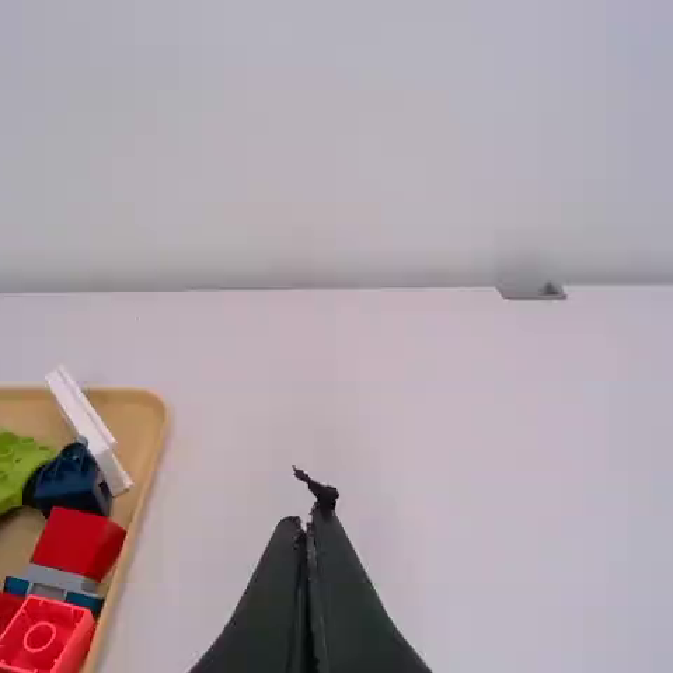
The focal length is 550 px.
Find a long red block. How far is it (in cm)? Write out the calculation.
Pixel: (82, 543)
Edge pixels: (43, 532), (118, 553)
Apparent size = √((118 - 43)² + (553 - 532)²) = 78 px
Real size ≈ 4.0 cm
Depth = focal length × real size / apparent size = 550 × 4.0 / 78 = 28.2 cm
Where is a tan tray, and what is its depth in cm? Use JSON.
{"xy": [133, 414], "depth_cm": 39.8}
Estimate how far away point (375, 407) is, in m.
0.410
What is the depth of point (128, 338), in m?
0.486
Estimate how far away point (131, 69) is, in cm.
47.5
